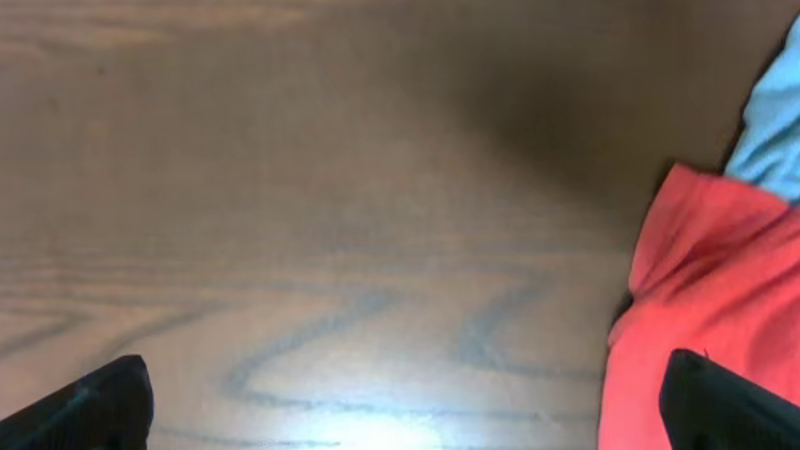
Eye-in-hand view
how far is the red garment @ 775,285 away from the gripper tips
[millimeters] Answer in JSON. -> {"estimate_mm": 236}
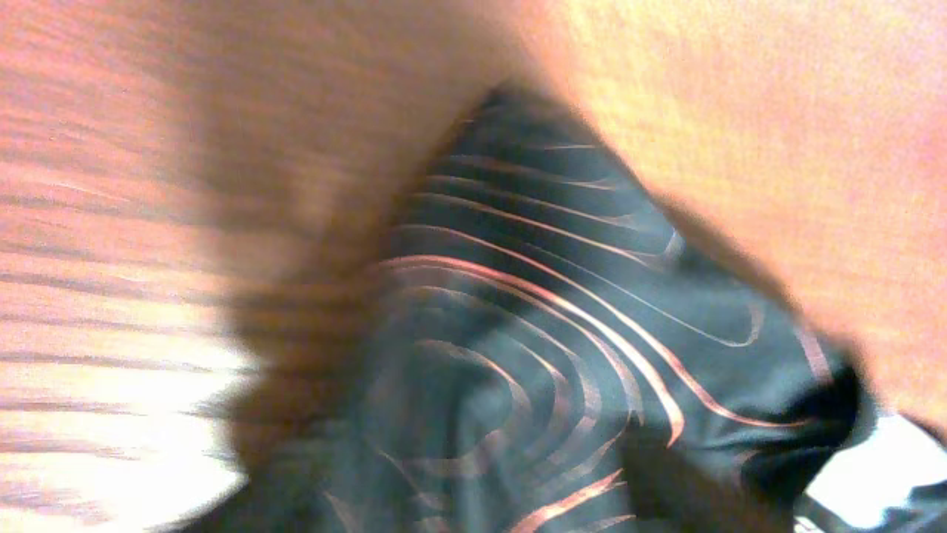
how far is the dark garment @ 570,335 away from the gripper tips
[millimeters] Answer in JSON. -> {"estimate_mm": 76}
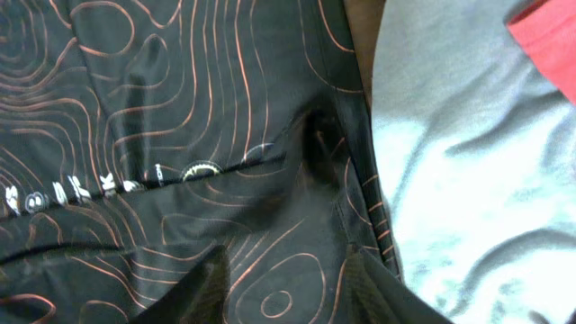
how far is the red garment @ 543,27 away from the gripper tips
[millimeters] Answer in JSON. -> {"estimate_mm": 161}
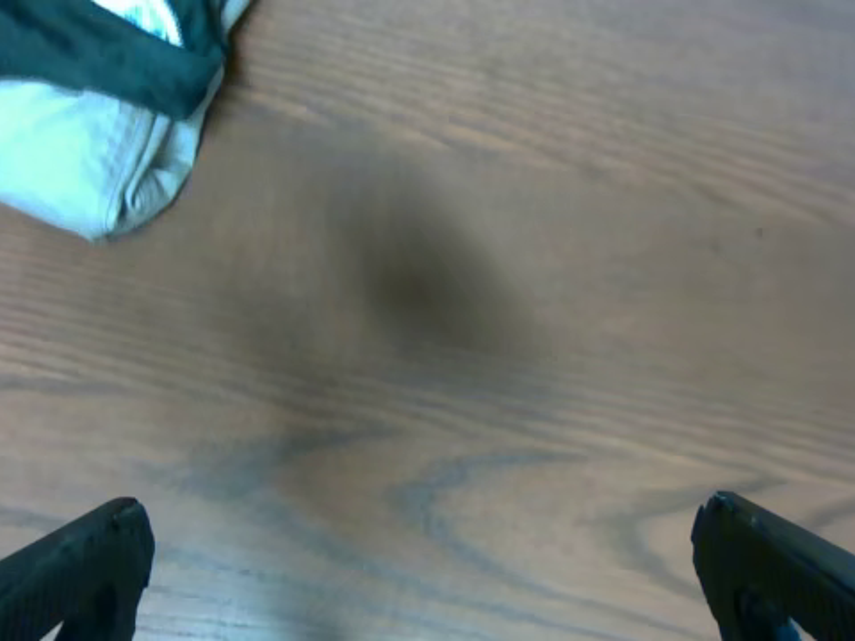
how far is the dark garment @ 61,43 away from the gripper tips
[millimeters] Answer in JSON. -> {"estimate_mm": 293}
